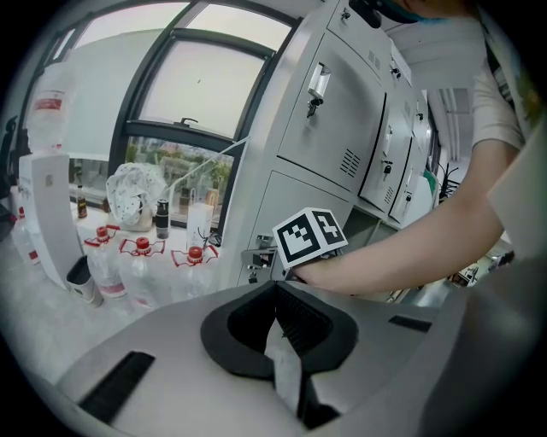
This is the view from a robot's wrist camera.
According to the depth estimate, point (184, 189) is 853 mm from the camera.
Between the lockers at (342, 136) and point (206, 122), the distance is 888 mm.
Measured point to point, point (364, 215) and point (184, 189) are 1186 mm apart.
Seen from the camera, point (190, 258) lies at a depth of 519 mm.
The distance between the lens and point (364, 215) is 564 mm.
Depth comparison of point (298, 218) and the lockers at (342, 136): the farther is the lockers at (342, 136).
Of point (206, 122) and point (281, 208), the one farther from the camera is point (206, 122).
